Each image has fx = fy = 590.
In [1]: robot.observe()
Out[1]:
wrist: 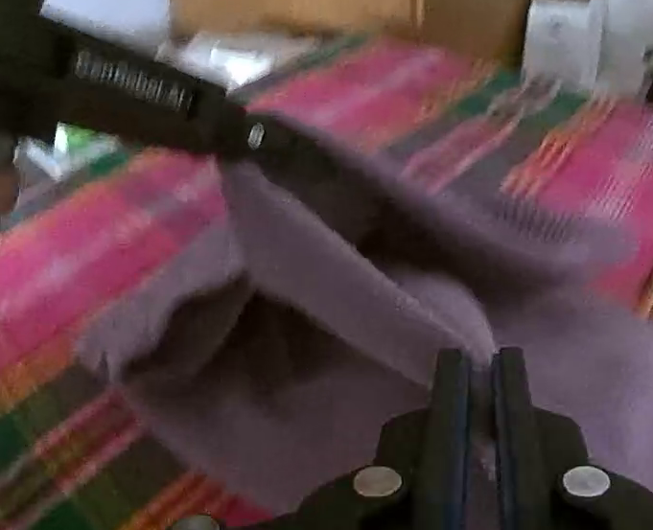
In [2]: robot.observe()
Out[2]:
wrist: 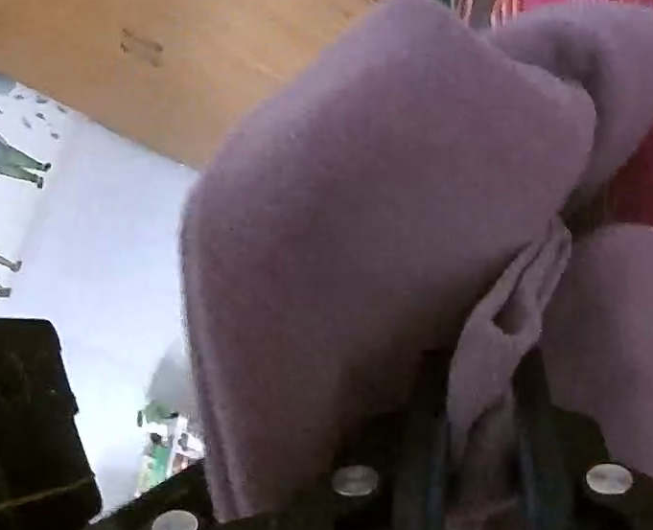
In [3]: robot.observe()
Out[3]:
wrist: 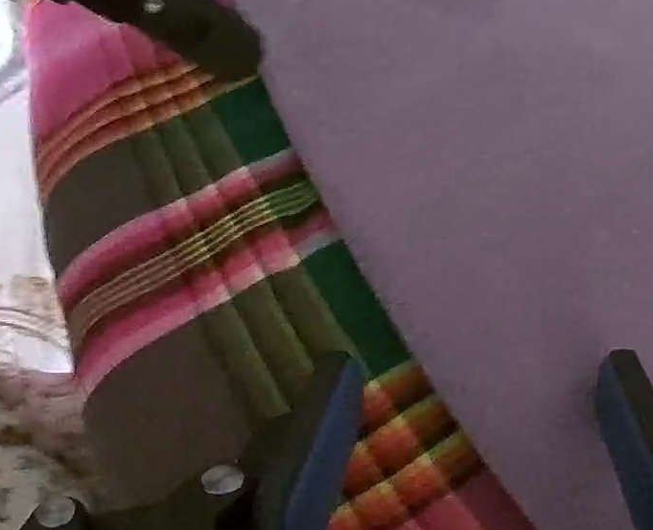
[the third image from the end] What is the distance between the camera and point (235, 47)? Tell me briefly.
908 mm from the camera.
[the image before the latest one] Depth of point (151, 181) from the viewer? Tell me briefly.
Estimated at 1552 mm.
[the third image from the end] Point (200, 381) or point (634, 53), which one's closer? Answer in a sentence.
Point (200, 381) is closer to the camera.
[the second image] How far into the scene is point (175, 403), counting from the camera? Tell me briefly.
Somewhere near 1417 mm.
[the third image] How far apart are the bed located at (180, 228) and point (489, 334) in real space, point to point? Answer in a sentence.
They're about 90 mm apart.
